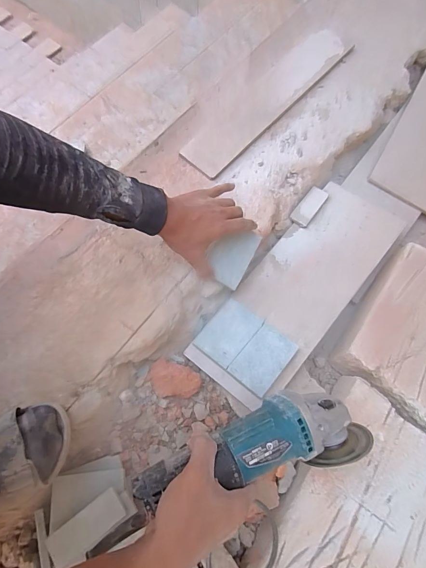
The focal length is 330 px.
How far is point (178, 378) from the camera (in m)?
0.51
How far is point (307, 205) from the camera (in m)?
0.60
